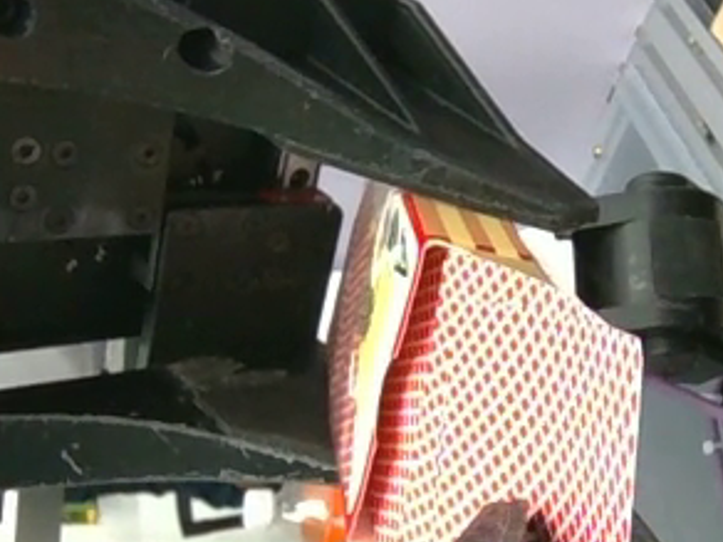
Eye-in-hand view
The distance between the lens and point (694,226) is 47.3 cm.
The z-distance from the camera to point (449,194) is 21.4 cm.
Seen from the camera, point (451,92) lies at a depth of 24.3 cm.
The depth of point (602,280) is 47.9 cm.
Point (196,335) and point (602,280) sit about 25.2 cm from each other.
